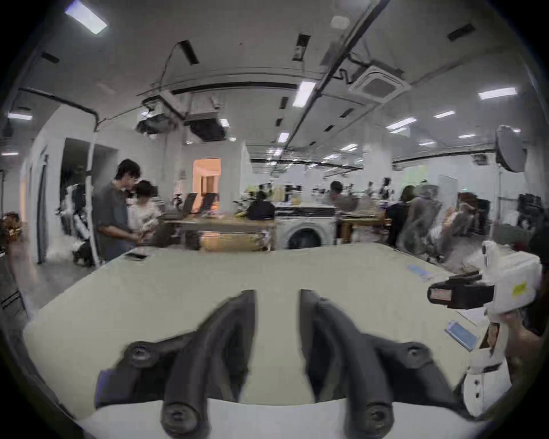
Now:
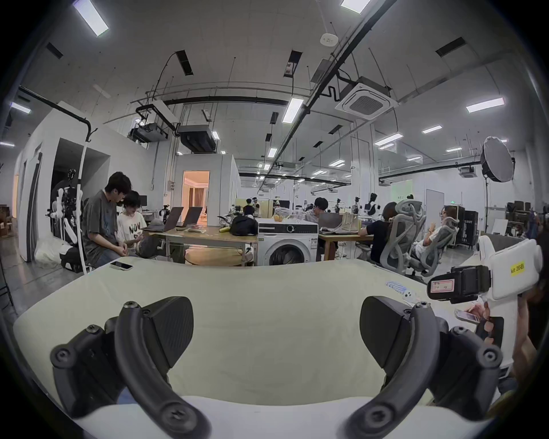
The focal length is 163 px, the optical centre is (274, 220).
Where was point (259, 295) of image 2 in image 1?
[287, 278]
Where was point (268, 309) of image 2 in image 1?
[298, 292]
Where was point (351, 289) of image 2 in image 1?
[373, 271]
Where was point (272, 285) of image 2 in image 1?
[297, 267]
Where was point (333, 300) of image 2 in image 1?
[359, 281]
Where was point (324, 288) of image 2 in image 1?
[348, 270]
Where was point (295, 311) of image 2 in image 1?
[324, 292]
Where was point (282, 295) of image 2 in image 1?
[309, 277]
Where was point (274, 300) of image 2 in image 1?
[302, 282]
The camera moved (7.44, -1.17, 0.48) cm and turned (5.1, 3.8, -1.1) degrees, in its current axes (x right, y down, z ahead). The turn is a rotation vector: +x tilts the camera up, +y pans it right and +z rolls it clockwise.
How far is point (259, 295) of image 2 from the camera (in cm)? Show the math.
In image 1: (287, 278)
Lens distortion: too large to triangulate
Depth by eye ≈ 69.1 cm
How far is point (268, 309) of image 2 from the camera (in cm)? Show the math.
In image 1: (298, 292)
Lens distortion: too large to triangulate
Depth by eye ≈ 58.0 cm
